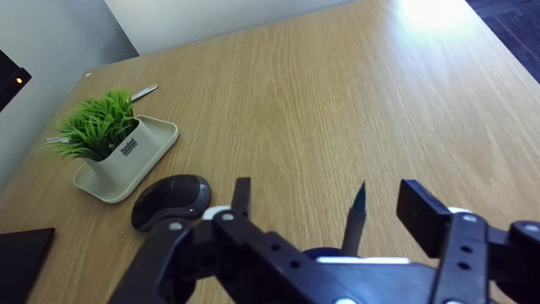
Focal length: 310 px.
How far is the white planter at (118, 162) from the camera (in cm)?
42.6
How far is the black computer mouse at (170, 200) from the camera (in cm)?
36.0
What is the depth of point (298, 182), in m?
0.328
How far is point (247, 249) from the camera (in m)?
0.094
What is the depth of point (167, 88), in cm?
53.5
